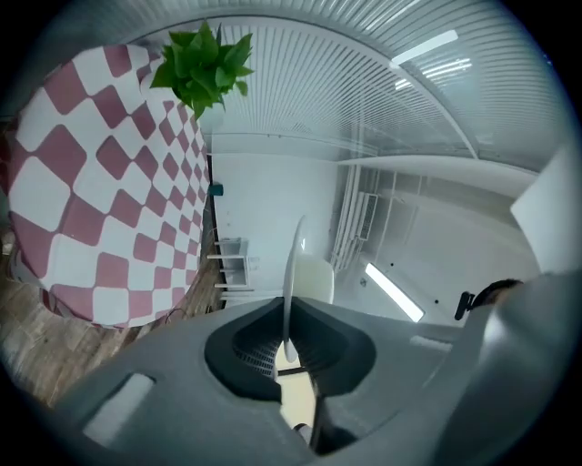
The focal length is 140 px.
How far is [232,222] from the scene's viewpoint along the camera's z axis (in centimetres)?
264.7

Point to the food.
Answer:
(315, 278)

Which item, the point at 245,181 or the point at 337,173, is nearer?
the point at 245,181

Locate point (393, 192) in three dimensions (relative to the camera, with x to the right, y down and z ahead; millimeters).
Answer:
(1705, -642, 1862)

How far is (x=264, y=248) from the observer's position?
3.015 metres

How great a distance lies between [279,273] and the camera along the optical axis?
341.0 cm

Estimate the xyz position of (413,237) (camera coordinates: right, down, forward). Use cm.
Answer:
(211.0, 8.7, 184.0)

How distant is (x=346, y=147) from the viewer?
134.6 centimetres

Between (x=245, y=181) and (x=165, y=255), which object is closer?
(x=165, y=255)

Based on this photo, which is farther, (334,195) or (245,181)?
(334,195)

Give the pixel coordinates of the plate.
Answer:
[292, 265]

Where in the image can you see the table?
[92,191]

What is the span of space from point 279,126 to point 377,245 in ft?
9.302

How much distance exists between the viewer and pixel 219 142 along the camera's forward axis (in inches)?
52.01

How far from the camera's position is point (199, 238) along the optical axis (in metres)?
0.596

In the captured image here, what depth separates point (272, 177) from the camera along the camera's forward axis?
2448mm

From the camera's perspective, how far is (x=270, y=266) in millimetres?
3256

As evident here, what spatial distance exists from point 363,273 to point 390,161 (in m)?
2.507

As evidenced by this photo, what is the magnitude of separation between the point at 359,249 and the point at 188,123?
3311 mm

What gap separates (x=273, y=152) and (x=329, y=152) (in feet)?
2.941
